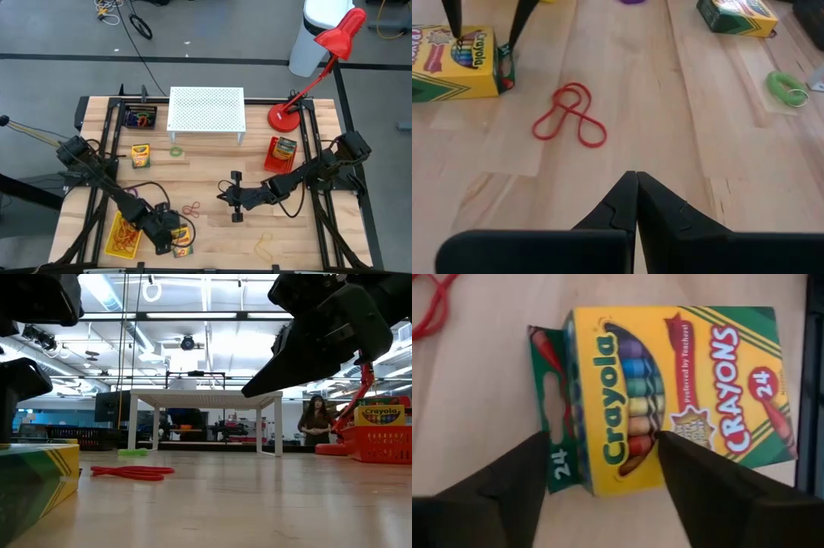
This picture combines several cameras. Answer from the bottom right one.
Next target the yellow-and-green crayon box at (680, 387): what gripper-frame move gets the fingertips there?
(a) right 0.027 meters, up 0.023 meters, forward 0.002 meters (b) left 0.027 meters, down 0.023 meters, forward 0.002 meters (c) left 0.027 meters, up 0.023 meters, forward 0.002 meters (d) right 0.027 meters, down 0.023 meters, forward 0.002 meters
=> a
